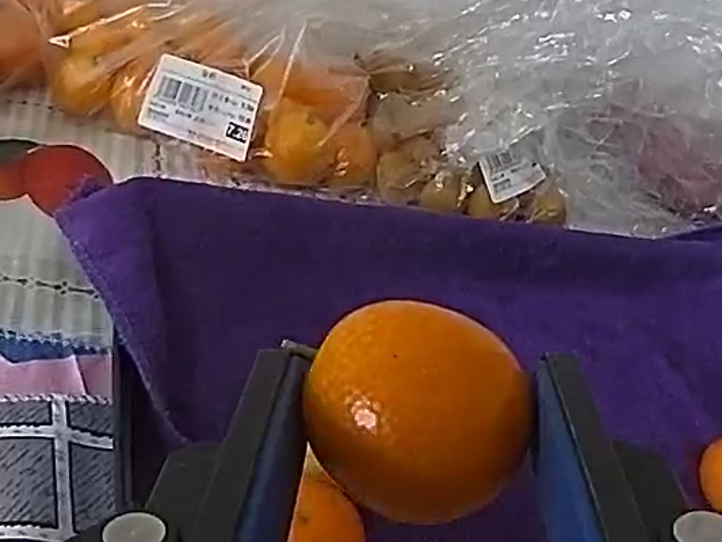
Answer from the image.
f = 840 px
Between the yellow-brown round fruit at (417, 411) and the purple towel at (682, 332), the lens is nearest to the yellow-brown round fruit.
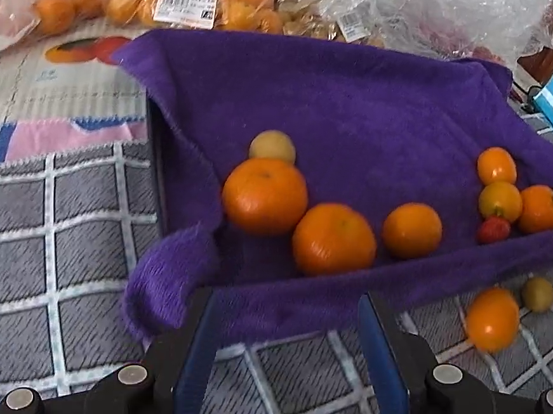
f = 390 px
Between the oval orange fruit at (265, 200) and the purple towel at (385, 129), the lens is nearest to the oval orange fruit.
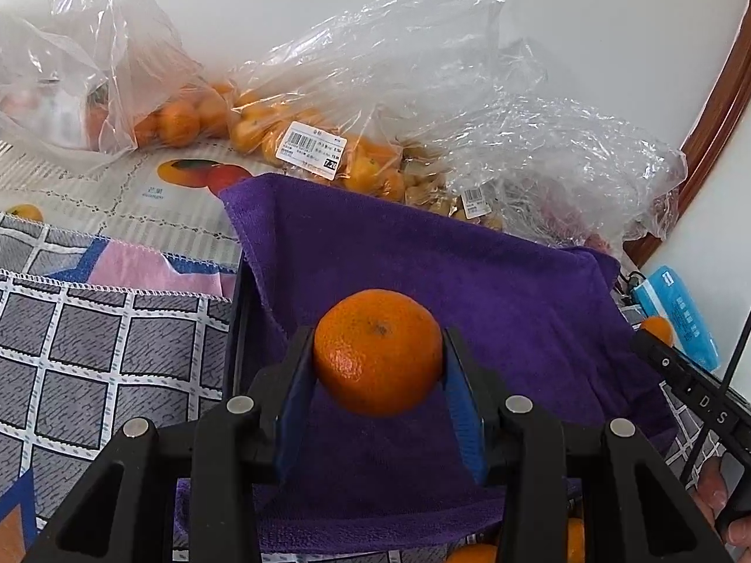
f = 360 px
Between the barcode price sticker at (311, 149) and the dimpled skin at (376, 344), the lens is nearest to the dimpled skin.
